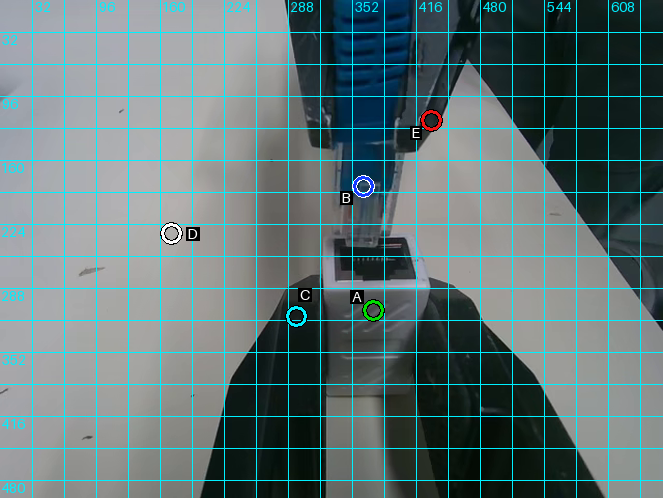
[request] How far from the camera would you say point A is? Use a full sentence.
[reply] As far as I can tell, point A is 8.0 cm from the camera.
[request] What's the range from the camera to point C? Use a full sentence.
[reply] From where the picture was taken, point C is about 7.4 cm away.
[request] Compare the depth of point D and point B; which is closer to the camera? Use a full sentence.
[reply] Between point B and point D, the nearer to the camera turns out to be point B.
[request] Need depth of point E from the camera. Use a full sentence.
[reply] The distance between the lens and point E is 6.5 cm.
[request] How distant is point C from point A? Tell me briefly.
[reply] Straight-line distance, point A to point C: 1.6 cm.
